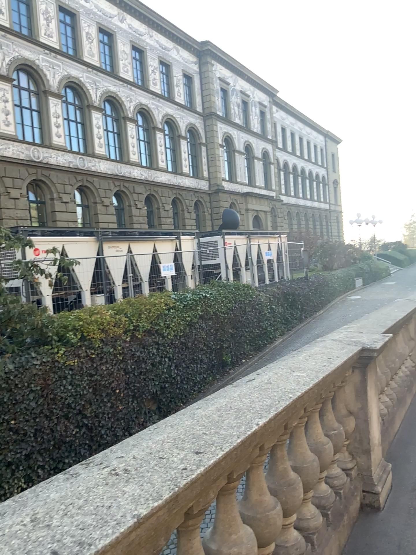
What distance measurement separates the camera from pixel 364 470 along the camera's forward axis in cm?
297

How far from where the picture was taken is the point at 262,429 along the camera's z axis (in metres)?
1.54

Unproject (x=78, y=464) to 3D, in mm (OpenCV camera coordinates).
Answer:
(-323, 482, 1154)

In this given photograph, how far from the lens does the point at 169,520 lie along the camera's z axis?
3.80 feet

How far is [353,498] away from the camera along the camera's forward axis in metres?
2.66

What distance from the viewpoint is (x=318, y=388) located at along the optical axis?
249 cm

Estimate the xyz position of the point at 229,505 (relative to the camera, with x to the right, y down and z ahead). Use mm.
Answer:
(79, 817, 1612)

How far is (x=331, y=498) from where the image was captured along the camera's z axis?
2.48 metres

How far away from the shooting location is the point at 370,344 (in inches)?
114

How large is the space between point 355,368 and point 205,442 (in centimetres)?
183

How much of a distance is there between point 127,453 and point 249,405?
1.81 feet

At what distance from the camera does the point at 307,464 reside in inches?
89.1

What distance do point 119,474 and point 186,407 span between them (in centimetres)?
53

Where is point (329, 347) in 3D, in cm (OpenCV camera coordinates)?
(72, 44, 271)

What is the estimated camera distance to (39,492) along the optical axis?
102 cm
